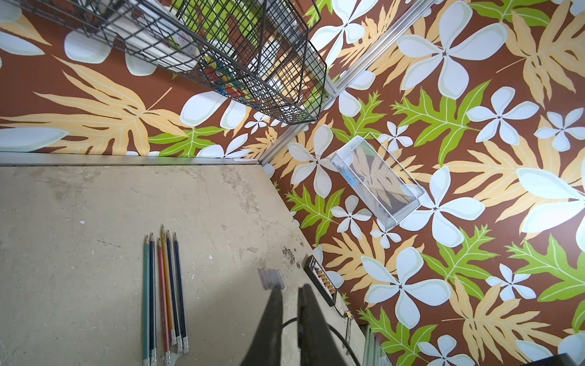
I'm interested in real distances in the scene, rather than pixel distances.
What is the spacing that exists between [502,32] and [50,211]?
41.28 inches

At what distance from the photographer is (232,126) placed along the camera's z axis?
589 mm

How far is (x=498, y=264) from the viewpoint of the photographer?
0.589 metres

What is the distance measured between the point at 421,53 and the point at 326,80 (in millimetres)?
317

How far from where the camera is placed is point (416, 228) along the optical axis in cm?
67.8

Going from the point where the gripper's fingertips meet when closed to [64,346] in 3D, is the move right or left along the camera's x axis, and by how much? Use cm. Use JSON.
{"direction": "left", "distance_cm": 25.6}

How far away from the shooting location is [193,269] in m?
0.392

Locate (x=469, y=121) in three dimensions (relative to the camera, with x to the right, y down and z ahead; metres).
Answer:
(0.526, -0.163, 0.603)

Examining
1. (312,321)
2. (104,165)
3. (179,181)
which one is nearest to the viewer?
(312,321)

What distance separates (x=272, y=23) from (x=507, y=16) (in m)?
0.674

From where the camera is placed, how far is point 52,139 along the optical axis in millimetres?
329

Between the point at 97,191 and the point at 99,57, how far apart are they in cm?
19.7

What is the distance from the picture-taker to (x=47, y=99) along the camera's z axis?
28.2 cm

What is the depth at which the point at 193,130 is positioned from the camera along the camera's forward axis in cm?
50.9

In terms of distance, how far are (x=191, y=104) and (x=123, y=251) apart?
0.286m

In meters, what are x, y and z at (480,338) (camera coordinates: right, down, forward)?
(0.573, 0.445, 0.618)

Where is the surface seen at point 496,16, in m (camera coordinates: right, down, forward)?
(0.570, -0.427, 0.569)

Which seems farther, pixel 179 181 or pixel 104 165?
pixel 179 181

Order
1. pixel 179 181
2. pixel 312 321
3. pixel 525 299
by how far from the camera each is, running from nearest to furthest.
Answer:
pixel 312 321, pixel 179 181, pixel 525 299

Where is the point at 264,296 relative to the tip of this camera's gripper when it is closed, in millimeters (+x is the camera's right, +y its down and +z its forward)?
(-62, 204, 389)

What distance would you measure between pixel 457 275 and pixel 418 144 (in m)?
0.399

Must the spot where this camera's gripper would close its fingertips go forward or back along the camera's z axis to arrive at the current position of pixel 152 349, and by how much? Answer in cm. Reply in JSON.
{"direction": "forward", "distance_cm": 18.7}

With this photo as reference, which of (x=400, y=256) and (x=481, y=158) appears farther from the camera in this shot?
(x=400, y=256)

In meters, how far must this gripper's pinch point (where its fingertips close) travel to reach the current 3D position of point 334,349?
0.037

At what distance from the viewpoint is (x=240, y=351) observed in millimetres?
372

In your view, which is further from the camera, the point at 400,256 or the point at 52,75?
the point at 400,256

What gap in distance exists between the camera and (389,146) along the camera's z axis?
0.702 meters
